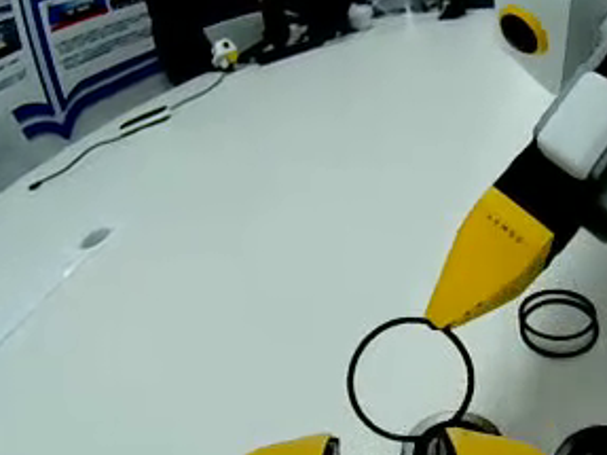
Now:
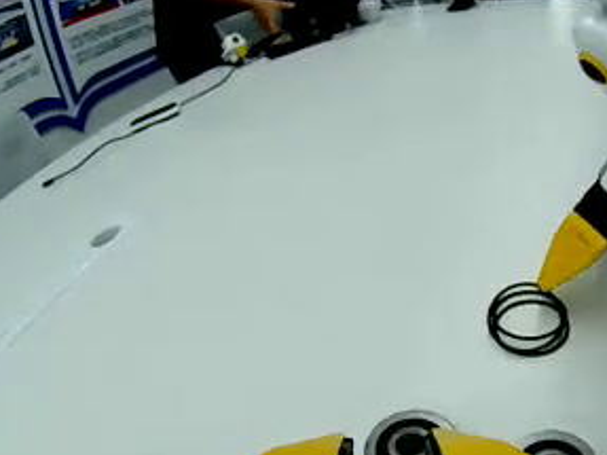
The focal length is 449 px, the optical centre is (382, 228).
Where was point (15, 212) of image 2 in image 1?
[0, 216]
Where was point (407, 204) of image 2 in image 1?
[416, 203]
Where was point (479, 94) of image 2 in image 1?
[479, 97]
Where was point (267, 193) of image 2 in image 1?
[266, 194]
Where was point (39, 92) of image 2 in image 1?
[26, 96]
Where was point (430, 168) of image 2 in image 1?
[437, 168]
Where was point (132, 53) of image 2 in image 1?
[119, 60]
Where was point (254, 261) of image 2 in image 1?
[257, 263]
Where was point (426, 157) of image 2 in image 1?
[432, 158]
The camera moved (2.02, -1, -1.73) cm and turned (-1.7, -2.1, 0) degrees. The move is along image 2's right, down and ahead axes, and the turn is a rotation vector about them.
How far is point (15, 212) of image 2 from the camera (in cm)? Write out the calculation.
In image 1: (0, 216)
Lens distortion: too large to triangulate
Depth ~ 60.7 cm
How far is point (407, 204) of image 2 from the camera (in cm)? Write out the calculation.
In image 1: (416, 203)
Lens distortion: small
With the camera's turn undone = (416, 203) rotated by (1.7, 2.1, 0) degrees = (433, 189)
Disparity in x = 433 - 407 = 26 px
Pixels from centre = 433 - 382 = 51 px
Depth = (focal length * move right - pixels from centre * move ahead) / disparity = (449 * 2.02 - 51 * (-1.73)) / 26 = (906.98 - (-88.23)) / 26 = 995.21 / 26 = 38.3 cm
